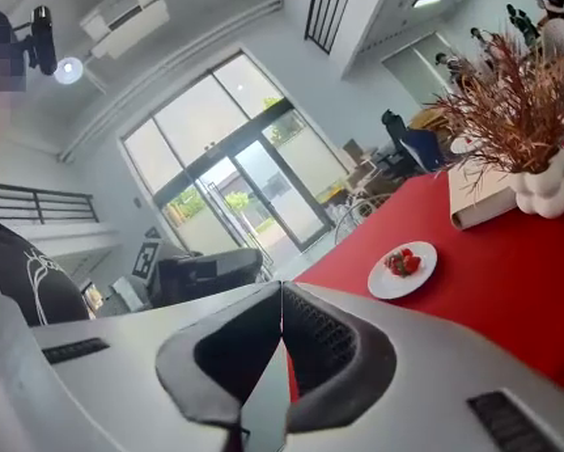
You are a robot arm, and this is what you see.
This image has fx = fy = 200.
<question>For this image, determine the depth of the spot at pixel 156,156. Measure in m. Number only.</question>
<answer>3.463</answer>
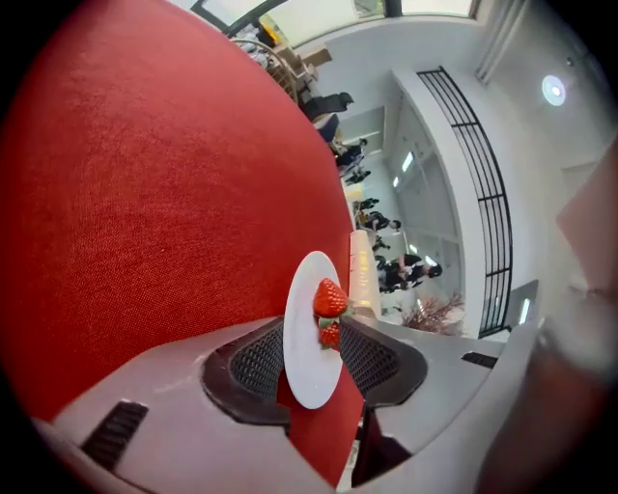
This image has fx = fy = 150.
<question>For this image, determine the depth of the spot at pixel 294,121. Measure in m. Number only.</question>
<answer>0.205</answer>
